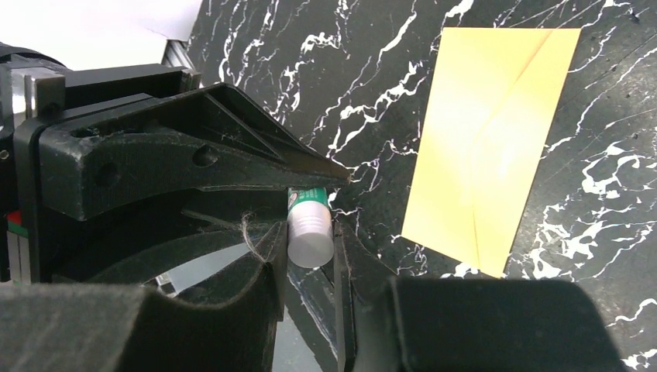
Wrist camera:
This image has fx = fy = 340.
Any idea how wide the envelope is (cm)?
10.9 centimeters.
Any idea how wide the glue stick is (cm)?
1.8 centimeters.
Would you say the glue stick or the envelope is farther from the camera?
The envelope.
Which item takes up more length in the real world, the glue stick or the envelope?
The envelope.
